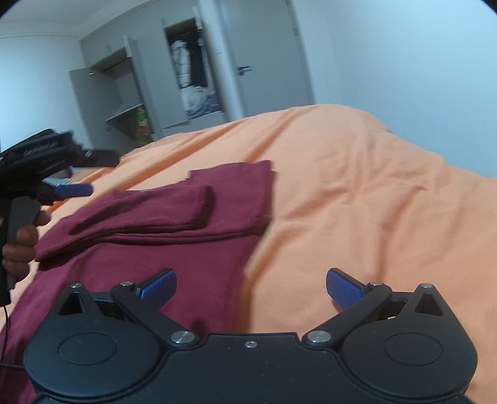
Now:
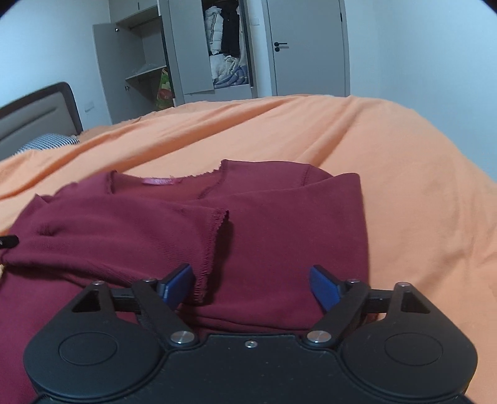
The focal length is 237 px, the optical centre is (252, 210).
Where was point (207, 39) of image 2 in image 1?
[176, 73]
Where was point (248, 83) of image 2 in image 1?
[219, 110]
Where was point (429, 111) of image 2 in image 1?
[387, 104]
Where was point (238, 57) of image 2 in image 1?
[206, 86]
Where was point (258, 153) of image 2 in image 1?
[213, 164]
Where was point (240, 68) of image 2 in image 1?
[210, 97]
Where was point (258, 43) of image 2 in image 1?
[223, 70]
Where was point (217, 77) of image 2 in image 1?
[190, 108]
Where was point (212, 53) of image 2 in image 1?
[182, 86]
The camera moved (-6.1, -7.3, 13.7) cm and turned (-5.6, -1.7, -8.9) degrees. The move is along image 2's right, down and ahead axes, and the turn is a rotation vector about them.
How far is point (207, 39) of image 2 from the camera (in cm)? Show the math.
In image 1: (176, 73)
Lens distortion: too large to triangulate
Depth by eye ≈ 210.8 cm
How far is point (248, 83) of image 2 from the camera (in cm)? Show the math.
In image 1: (219, 110)
Lens distortion: too large to triangulate
Depth by eye ≈ 236.0 cm
